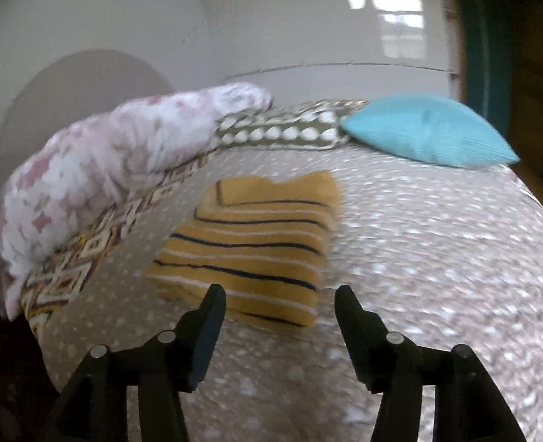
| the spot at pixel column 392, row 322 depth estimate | 212 millimetres |
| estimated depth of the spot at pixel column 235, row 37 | 1826 millimetres |
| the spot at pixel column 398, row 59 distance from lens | 1510 millimetres |
